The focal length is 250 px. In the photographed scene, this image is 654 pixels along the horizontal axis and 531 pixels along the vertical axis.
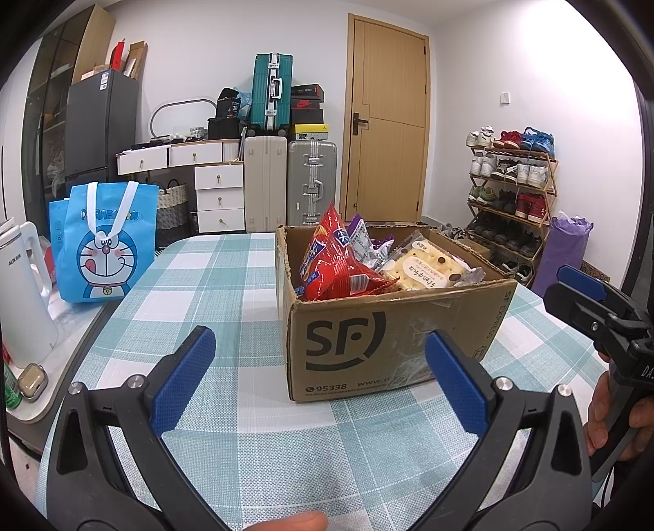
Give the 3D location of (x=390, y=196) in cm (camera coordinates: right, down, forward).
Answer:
(87.2, -74.2, 298.7)

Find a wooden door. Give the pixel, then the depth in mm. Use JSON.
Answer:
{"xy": [388, 143], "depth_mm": 2740}

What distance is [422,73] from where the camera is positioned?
8.129 ft

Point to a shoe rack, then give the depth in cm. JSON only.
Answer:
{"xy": [511, 196], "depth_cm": 158.0}

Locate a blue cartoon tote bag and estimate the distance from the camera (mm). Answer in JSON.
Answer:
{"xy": [104, 245], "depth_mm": 432}

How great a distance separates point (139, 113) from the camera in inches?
73.93

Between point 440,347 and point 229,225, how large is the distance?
2101mm

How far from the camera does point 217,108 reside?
1.74m

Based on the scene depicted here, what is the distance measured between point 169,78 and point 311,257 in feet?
9.68

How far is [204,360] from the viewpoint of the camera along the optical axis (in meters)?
0.09

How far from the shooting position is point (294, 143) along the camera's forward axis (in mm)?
1871

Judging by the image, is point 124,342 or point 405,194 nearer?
point 124,342

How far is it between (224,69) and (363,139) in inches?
69.11

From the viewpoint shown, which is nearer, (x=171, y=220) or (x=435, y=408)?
(x=435, y=408)

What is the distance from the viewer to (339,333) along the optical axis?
17.8 cm

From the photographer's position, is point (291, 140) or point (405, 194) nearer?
point (291, 140)

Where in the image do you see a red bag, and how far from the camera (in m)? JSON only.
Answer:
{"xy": [335, 265], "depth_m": 0.200}

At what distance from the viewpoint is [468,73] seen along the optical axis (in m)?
1.89

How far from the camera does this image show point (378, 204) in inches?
117.60

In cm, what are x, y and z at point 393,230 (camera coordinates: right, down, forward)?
(10.5, -3.7, 34.7)

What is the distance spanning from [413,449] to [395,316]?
131 millimetres

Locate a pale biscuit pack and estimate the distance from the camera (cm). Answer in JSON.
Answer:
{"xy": [425, 269], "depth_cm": 23.8}

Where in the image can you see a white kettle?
(23,294)
